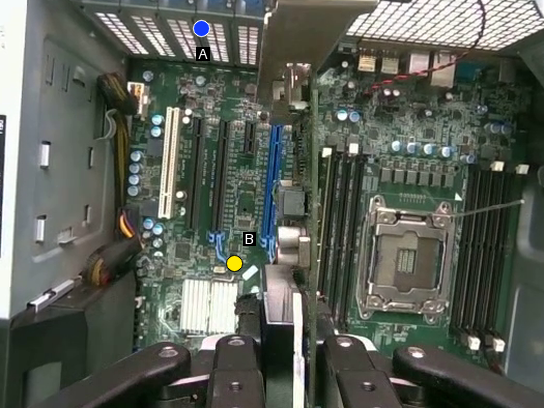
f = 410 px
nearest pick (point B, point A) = point A
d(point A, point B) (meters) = 0.180
